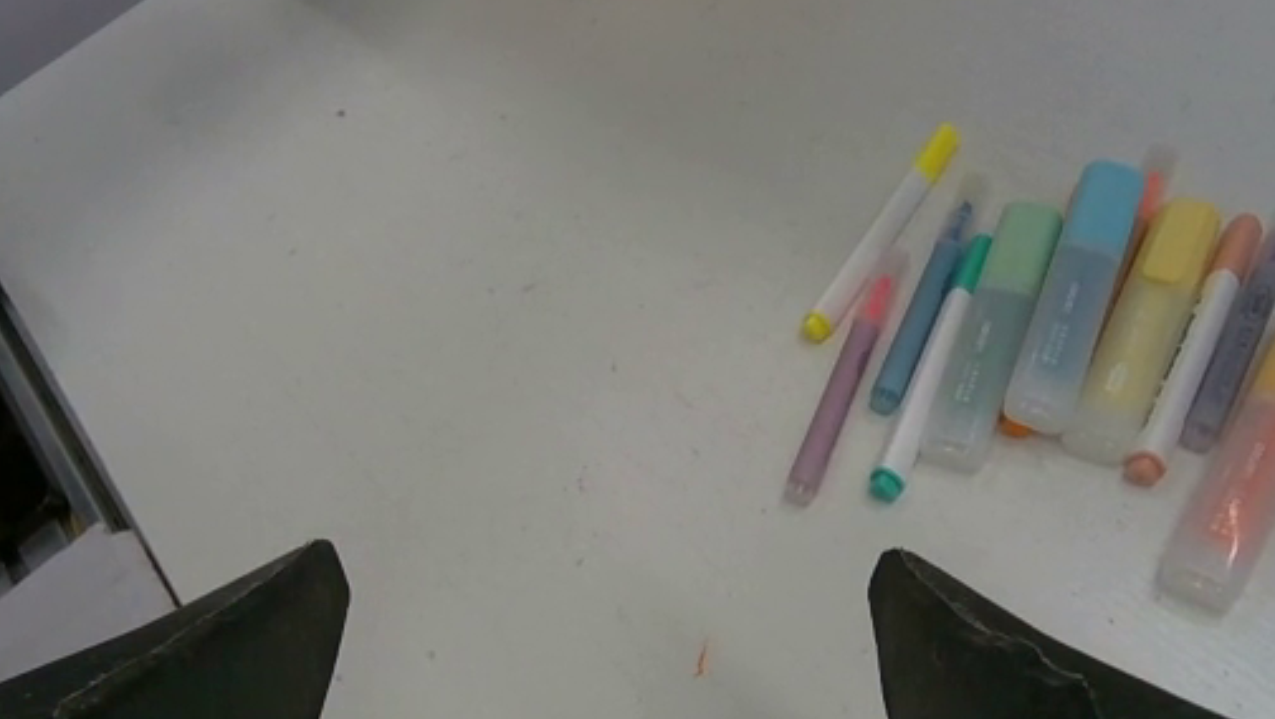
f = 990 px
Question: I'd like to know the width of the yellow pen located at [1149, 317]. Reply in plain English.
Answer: Maybe 2.4 centimeters.

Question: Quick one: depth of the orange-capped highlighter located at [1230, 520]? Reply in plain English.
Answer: It's about 31.4 centimeters away.

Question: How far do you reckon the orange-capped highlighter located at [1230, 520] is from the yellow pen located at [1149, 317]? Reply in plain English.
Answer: Around 8.4 centimeters.

